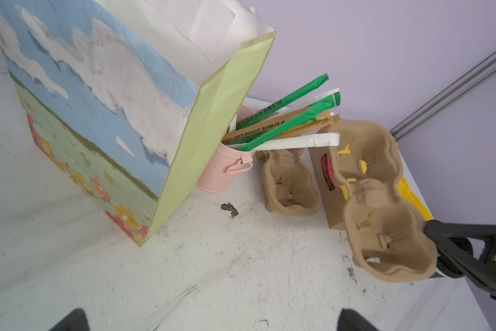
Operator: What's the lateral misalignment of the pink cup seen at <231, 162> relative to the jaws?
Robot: 1 in to the right
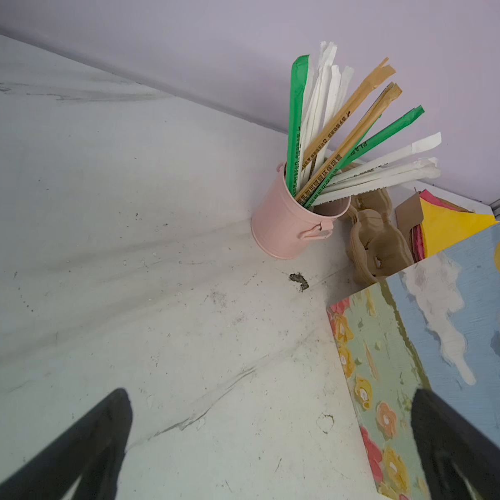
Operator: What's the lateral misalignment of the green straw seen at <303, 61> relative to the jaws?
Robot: 1 in to the right
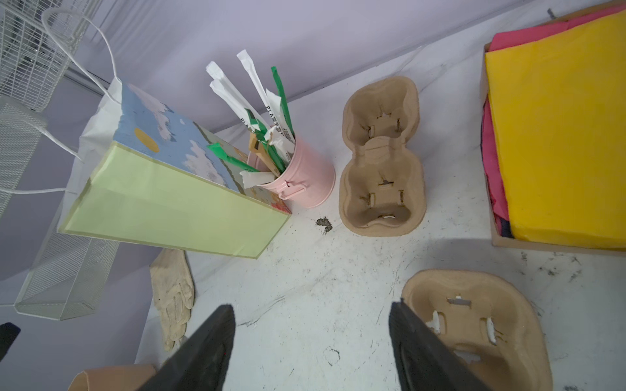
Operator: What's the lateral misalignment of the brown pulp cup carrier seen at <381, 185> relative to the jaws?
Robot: 4 in to the right
